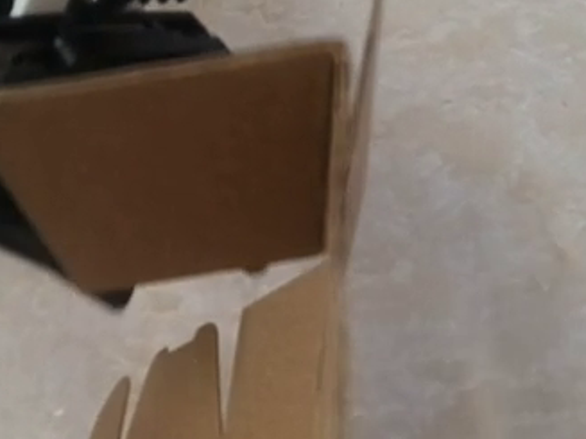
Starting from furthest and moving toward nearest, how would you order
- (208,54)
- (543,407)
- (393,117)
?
(393,117)
(543,407)
(208,54)

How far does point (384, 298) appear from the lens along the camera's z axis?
0.486 meters

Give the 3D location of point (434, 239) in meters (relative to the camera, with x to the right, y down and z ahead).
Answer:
(0.079, 0.011, 0.507)

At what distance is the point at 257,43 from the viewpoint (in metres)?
0.662

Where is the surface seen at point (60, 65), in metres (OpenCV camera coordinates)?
(-0.076, -0.051, 0.293)

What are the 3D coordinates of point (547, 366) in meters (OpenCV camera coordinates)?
(0.126, 0.072, 0.439)

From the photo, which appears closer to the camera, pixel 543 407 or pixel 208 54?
pixel 208 54

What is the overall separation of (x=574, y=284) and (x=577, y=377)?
0.057 meters

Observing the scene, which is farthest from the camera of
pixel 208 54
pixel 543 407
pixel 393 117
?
pixel 393 117

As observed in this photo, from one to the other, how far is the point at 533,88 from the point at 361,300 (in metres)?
0.192

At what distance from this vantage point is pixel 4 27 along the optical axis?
286 millimetres

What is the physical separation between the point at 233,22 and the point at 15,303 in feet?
0.908

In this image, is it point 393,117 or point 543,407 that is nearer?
point 543,407

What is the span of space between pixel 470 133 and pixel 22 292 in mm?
290

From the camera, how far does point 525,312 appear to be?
0.463 m

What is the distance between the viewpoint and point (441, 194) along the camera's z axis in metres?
0.528

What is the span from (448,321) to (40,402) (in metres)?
0.225

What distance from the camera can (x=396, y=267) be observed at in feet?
1.635

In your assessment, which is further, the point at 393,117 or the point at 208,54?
the point at 393,117

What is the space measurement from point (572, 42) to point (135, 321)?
0.339 meters

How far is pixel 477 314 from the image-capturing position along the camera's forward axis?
1.535ft

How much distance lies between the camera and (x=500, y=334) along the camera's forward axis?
45.6 centimetres

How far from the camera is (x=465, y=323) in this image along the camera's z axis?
46.5cm
